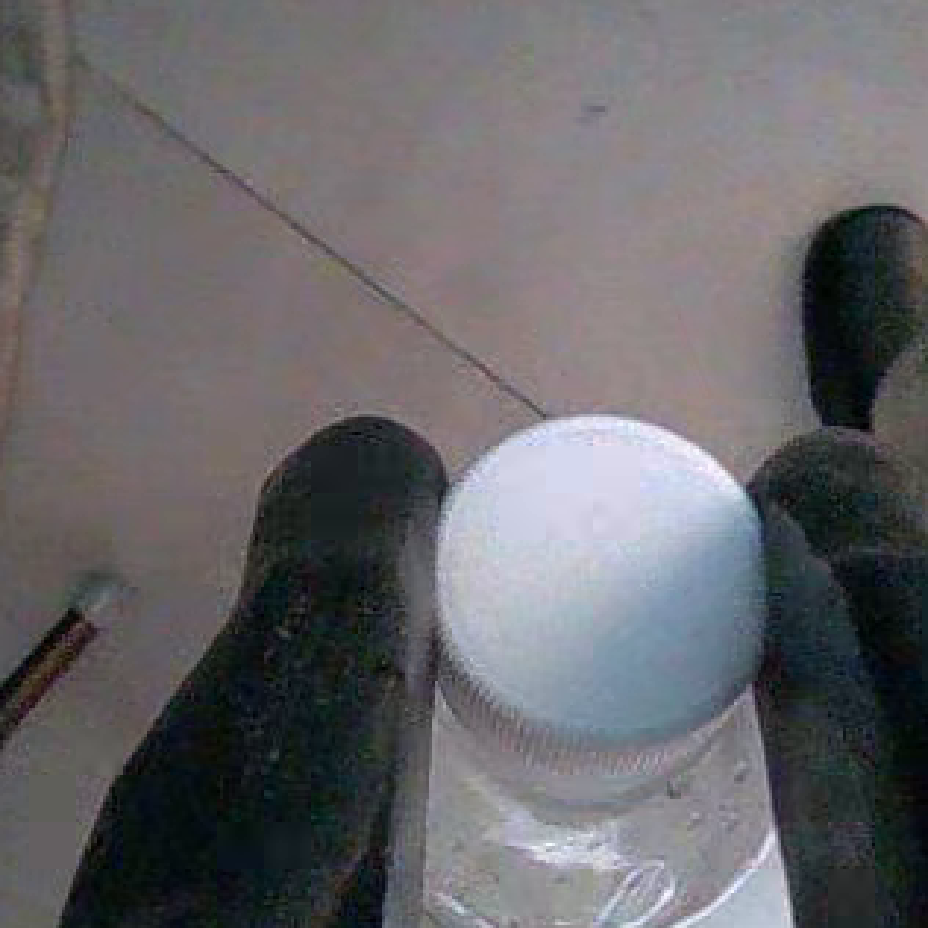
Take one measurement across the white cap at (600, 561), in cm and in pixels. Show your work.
Actual span ≈ 2.7 cm
Opposite edges: (600, 418), (600, 770)
Span in the image = 770 - 418 = 352 px
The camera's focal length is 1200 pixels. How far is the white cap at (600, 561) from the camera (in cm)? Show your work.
Distance = focal length × actual span / span in the image = 1200 × 2.7 / 352 = 9.2 cm
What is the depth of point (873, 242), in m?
0.597
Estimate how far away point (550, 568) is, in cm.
9.1
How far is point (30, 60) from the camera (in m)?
0.652
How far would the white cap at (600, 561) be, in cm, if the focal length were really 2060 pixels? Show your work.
Distance = focal length × actual span / span in the image = 2060 × 2.7 / 352 = 15.8 cm
